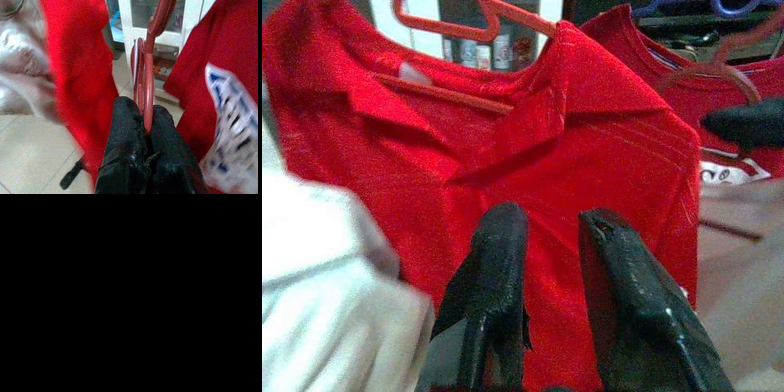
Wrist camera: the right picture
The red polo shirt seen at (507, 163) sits 0.240 m from the camera.
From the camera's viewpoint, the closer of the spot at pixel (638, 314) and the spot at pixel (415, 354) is the spot at pixel (638, 314).
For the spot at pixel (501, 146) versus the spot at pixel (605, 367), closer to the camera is the spot at pixel (605, 367).
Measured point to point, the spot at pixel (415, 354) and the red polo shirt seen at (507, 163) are 0.139 m apart.
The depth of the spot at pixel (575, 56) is 0.191 m.
